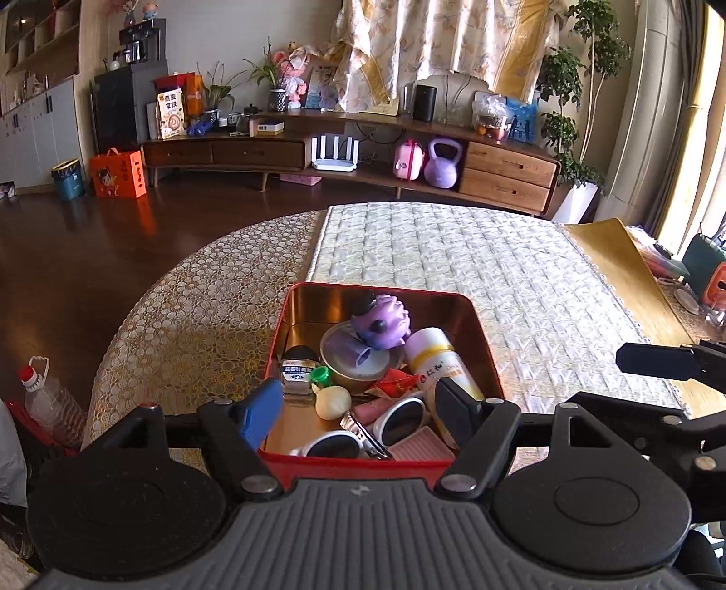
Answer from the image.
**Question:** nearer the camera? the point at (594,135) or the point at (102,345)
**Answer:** the point at (102,345)

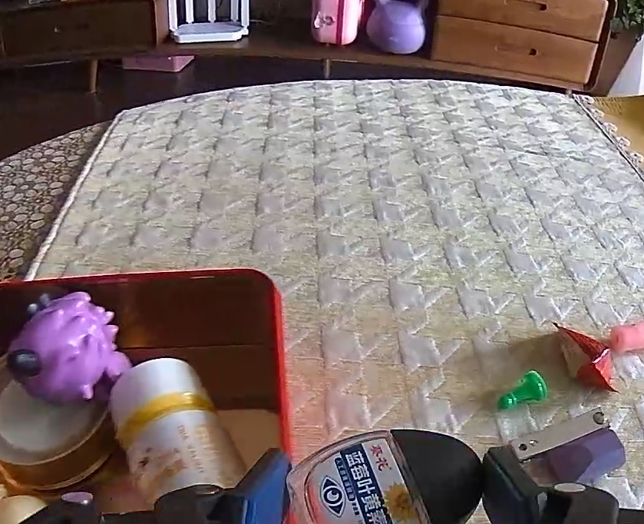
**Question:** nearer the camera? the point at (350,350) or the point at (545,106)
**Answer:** the point at (350,350)

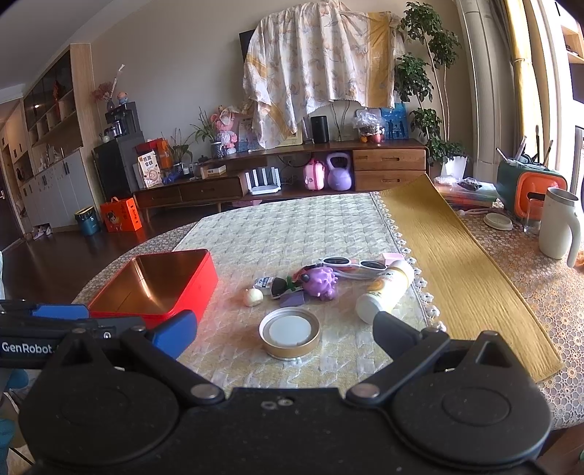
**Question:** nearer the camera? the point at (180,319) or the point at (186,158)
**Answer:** the point at (180,319)

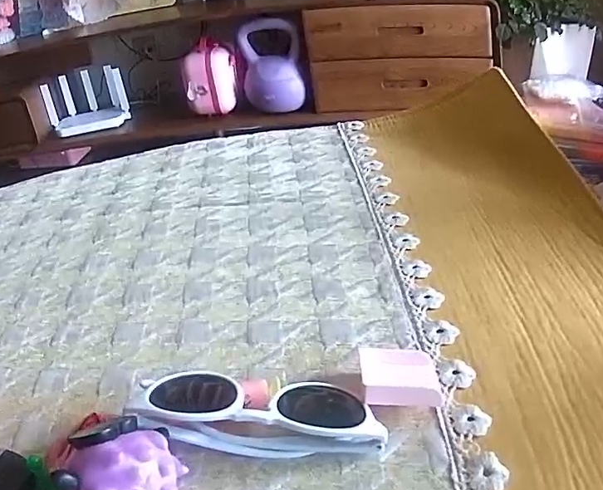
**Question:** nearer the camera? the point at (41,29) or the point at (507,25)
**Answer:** the point at (507,25)

